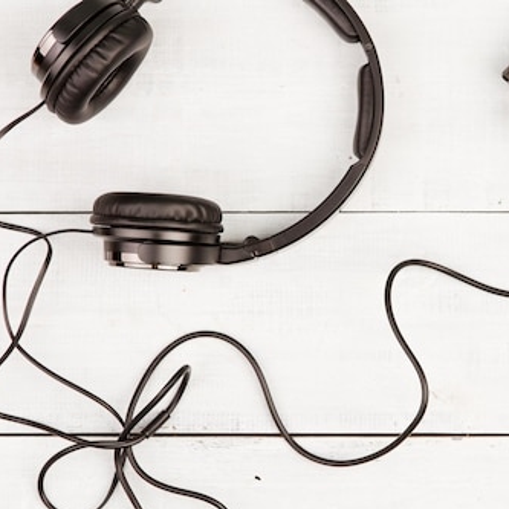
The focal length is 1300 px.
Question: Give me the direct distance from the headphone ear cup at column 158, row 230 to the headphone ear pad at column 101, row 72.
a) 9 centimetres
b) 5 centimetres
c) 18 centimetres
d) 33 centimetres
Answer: a

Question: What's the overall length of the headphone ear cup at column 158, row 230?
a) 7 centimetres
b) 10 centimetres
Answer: a

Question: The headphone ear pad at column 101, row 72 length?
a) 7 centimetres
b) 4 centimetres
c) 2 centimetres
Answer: a

